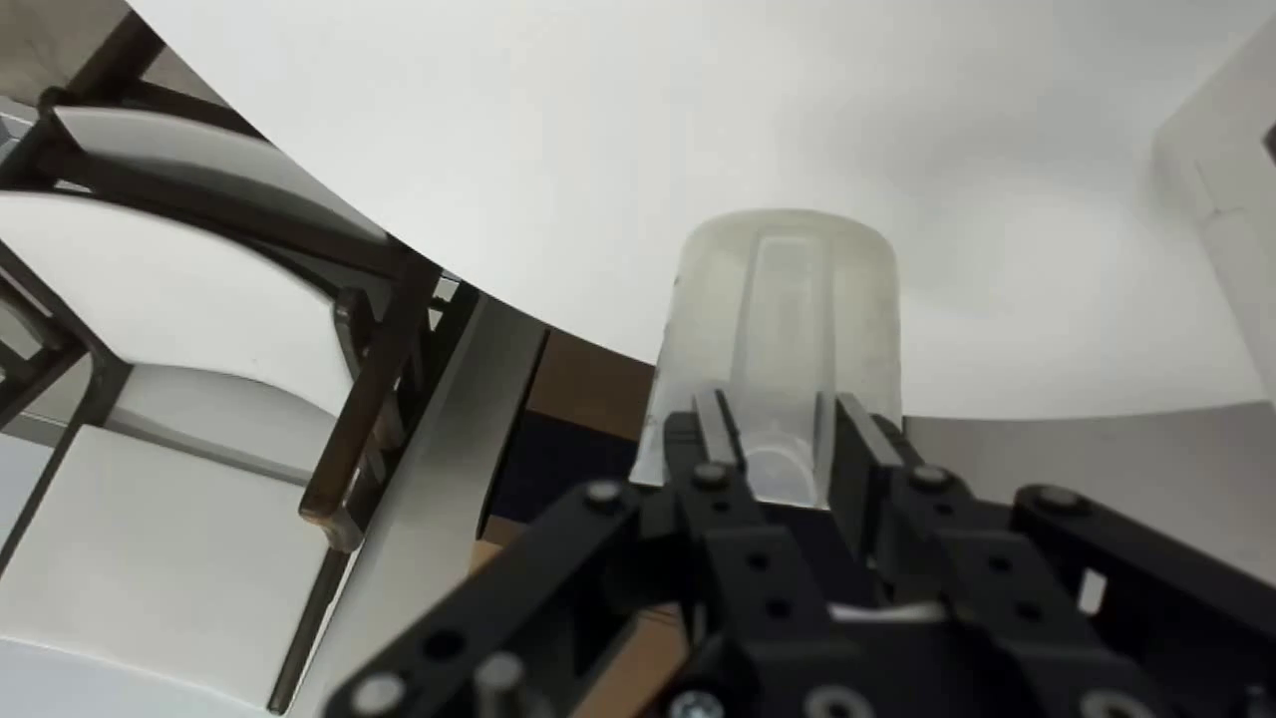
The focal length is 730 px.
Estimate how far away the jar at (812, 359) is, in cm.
18.6
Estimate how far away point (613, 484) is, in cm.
12.2
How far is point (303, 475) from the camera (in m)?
1.193
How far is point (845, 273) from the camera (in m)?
0.192
